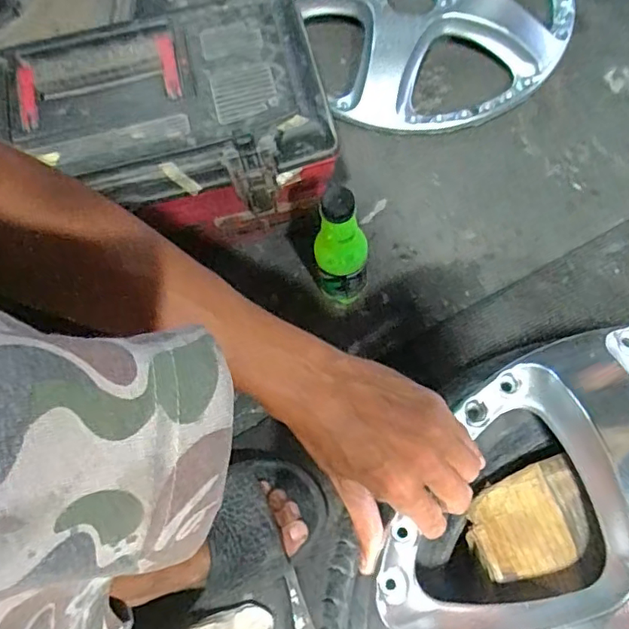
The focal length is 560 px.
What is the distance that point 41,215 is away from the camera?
0.279 metres

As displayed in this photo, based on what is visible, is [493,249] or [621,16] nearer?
[493,249]

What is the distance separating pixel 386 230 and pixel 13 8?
66.5cm

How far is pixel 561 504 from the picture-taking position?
40.5 centimetres

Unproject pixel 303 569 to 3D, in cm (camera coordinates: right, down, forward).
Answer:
(-1.1, 25.4, 56.6)

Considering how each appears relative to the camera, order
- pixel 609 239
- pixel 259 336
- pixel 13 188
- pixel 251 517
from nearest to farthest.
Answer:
1. pixel 13 188
2. pixel 259 336
3. pixel 251 517
4. pixel 609 239

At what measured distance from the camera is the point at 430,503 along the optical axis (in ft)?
1.178

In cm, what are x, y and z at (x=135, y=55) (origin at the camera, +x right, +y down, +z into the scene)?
(-17.5, -25.5, 54.8)

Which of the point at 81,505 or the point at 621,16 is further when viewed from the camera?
the point at 621,16

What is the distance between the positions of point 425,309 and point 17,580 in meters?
0.566

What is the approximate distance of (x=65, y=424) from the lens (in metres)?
0.133

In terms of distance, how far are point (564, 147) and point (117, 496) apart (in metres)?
0.726

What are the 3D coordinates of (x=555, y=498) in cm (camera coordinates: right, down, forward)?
(17.5, 13.3, 40.7)

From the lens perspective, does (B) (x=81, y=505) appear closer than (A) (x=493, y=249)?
Yes

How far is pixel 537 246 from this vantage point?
671 mm

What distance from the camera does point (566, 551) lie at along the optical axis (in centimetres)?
39.4

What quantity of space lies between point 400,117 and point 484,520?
50.8 centimetres

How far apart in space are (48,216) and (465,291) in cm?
49.3

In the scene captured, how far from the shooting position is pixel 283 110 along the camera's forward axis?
0.515 meters

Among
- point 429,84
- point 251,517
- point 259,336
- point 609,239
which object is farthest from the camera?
point 429,84

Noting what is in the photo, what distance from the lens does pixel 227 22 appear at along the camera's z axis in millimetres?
544

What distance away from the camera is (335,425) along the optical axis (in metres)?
0.341

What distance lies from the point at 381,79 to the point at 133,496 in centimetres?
67.8
